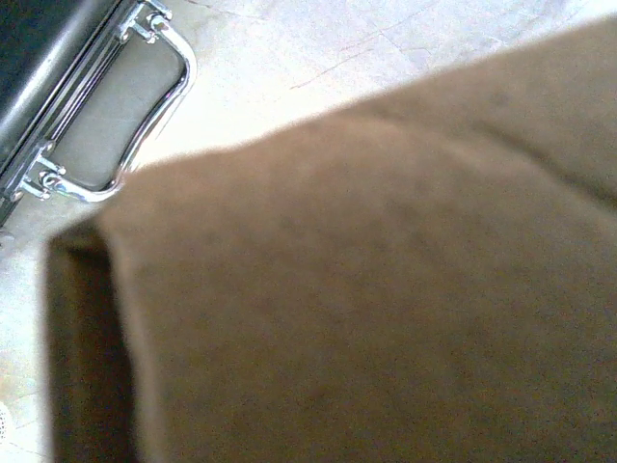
**Question:** Where along the depth axis is the metal handle at 172,99, counting from the camera?
**Answer:** The depth is 21.6 centimeters.

**Question:** How far into the scene is point 87,122, counting from the camera?
**Answer:** About 21.0 centimeters from the camera.

**Question:** What depth does the camera see point 386,33 at?
**Answer:** That's 24.0 centimeters.

**Question:** Estimate depth: point 156,21.
**Answer:** I'd estimate 18.8 centimeters.

**Question:** So how far away from us is point 226,138 in this picture?
**Answer:** Somewhere near 22.8 centimeters.

